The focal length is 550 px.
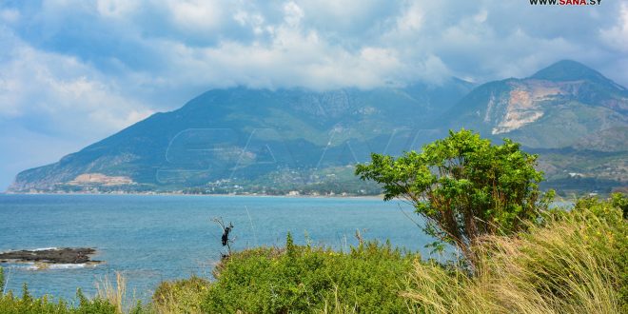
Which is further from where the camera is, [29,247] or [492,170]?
[29,247]

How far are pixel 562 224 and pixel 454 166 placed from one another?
2419 mm

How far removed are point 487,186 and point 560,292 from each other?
322cm

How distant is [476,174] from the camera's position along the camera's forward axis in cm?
912

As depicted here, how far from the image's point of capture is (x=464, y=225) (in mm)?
9234

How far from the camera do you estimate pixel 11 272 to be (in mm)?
40281

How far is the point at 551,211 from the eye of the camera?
878 cm

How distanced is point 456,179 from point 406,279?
302 cm

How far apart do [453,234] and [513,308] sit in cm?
350

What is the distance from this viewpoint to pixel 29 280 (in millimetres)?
36969

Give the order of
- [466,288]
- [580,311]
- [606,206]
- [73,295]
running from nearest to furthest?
[580,311]
[466,288]
[606,206]
[73,295]

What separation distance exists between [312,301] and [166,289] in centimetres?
1257

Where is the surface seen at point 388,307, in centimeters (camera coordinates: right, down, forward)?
(82, 166, 608)

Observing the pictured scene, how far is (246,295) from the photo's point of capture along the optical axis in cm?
683

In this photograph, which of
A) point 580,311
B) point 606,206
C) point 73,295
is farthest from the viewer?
point 73,295

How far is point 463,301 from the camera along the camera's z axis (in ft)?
21.3

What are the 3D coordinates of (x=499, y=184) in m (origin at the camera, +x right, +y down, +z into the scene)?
(3.04, 0.45, 9.05)

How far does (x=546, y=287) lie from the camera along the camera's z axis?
5914 mm

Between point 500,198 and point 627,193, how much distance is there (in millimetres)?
4221

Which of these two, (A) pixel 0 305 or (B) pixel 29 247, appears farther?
(B) pixel 29 247

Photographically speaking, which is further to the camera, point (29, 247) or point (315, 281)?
point (29, 247)

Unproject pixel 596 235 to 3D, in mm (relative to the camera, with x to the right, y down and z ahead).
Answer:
(3061, 852, 5977)

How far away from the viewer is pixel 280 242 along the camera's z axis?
48156 millimetres
